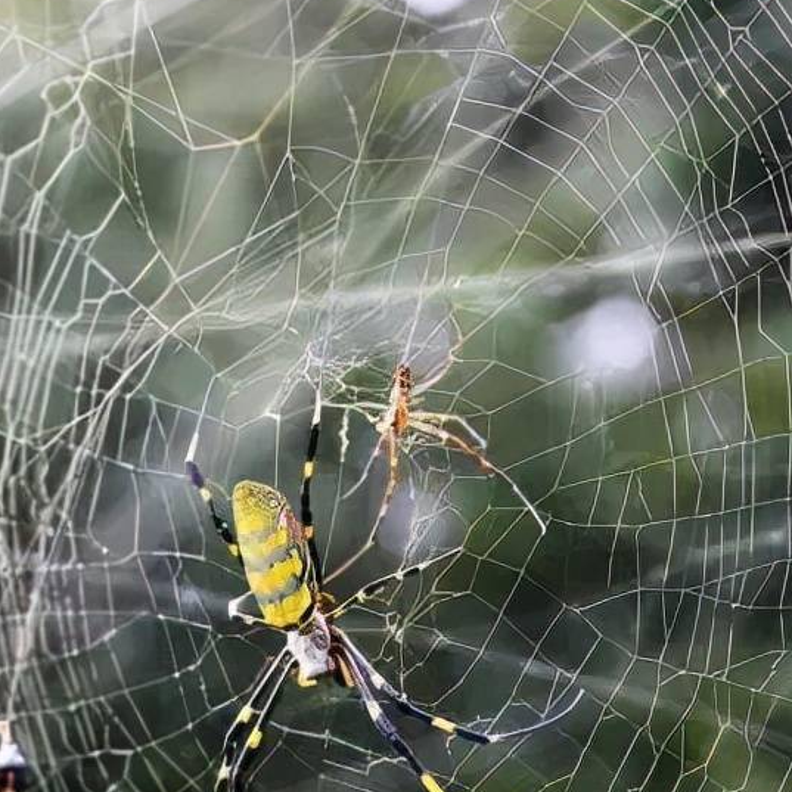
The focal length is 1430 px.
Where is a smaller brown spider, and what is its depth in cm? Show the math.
Pixel: (435, 432)
Endpoints: (385, 410), (543, 516)
Size in the image = √((543 - 385)² + (516 - 410)²) = 190 px
Physical size ≈ 2.0 cm
Distance = focal length × physical size / size in the image = 1430 × 2.0 / 190 = 15.1 cm
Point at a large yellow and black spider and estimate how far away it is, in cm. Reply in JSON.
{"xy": [316, 646], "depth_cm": 15.6}
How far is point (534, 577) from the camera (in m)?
0.170
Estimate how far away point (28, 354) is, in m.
0.182
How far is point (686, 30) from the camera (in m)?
0.165
